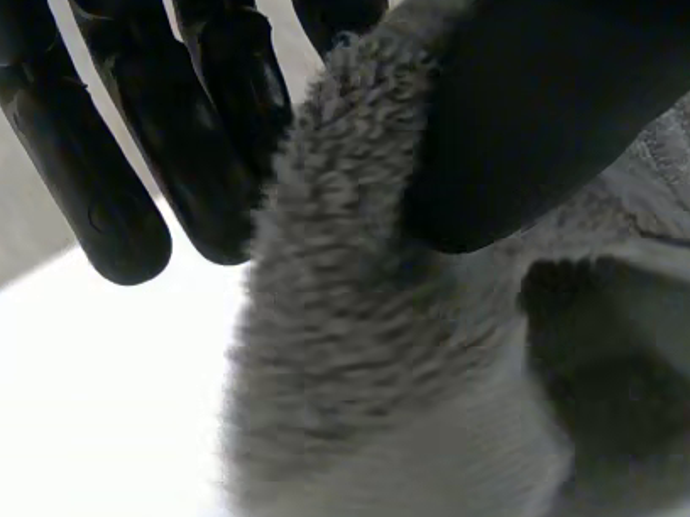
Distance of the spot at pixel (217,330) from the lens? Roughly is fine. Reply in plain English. I'd estimate 42 cm.
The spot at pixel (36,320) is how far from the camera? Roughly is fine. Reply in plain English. Roughly 56 cm from the viewpoint.
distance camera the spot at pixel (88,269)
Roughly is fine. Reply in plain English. Somewhere near 60 cm.
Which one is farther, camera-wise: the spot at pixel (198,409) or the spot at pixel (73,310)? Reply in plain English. Looks like the spot at pixel (73,310).
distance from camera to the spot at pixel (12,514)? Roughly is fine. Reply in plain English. Estimated at 35 cm.
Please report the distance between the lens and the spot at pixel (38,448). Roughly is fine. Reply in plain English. It's roughly 40 cm from the lens.
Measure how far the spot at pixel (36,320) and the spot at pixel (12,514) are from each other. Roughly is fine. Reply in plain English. Looks like 24 cm.
